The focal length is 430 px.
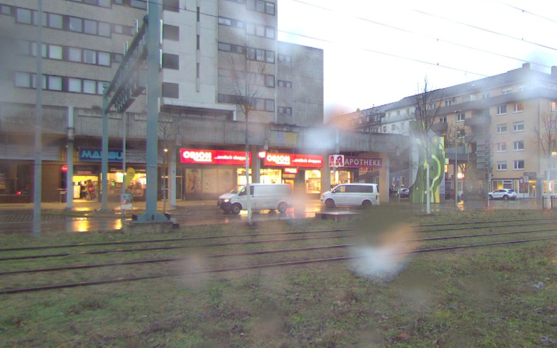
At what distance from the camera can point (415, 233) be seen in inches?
467

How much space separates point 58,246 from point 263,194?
20254 mm

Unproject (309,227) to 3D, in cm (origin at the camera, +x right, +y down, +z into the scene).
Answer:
(96, 160, 1334)

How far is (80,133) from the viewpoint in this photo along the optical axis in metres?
35.5

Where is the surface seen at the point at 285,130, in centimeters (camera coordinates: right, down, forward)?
(63, -357, 3736)

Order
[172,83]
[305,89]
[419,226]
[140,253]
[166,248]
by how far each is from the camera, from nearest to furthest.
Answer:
[140,253]
[166,248]
[419,226]
[172,83]
[305,89]

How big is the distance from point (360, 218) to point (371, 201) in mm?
18194

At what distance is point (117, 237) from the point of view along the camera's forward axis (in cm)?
1123

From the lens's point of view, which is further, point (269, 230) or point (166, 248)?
point (269, 230)

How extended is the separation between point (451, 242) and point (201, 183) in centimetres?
3339

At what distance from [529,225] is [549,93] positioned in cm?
5650

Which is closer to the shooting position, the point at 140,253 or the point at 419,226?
the point at 140,253

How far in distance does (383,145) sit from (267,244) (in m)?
34.2

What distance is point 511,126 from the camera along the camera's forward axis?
62951 millimetres

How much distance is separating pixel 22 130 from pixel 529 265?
118 ft

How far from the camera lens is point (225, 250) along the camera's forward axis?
8976 mm

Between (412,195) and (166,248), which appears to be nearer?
(166,248)

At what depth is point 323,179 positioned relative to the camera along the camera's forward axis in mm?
41077

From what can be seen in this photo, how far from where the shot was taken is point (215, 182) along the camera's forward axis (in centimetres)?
4205

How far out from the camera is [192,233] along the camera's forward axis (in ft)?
40.1

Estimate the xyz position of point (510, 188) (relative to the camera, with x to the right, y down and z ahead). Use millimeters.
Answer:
(32786, 1981, 59100)

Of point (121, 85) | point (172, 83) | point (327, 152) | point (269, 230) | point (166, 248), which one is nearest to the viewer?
point (166, 248)

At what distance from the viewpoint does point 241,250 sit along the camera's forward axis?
8.98m
